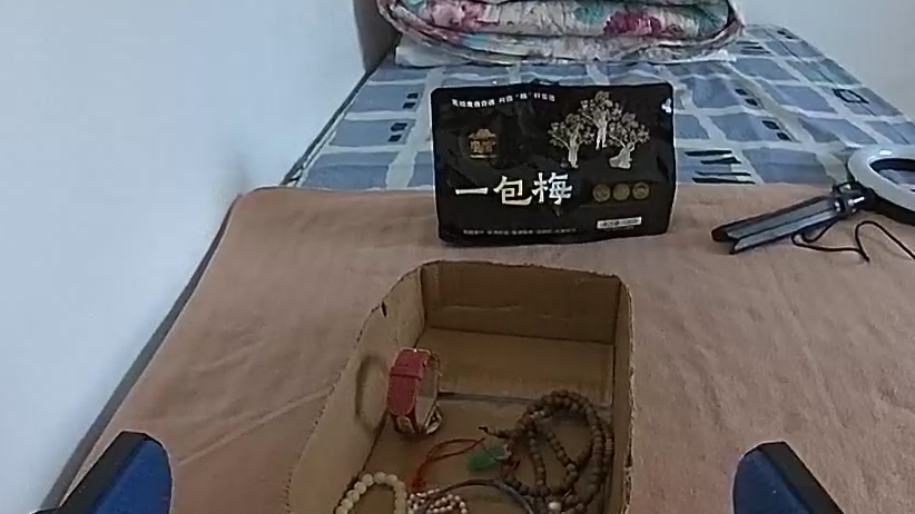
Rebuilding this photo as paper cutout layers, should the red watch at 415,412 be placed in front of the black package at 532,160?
yes

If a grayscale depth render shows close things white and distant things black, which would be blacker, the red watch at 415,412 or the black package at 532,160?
the black package

